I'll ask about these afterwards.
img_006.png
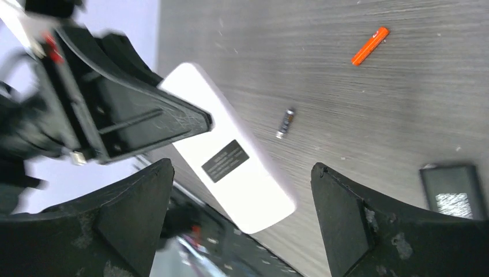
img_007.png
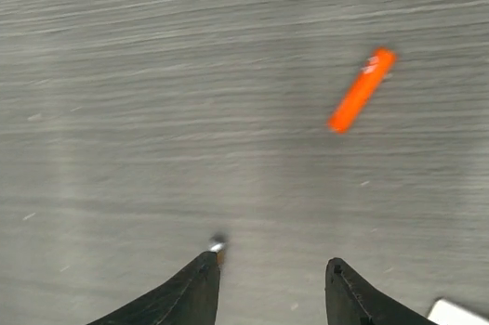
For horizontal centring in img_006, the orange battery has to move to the left.
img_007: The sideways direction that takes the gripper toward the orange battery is right.
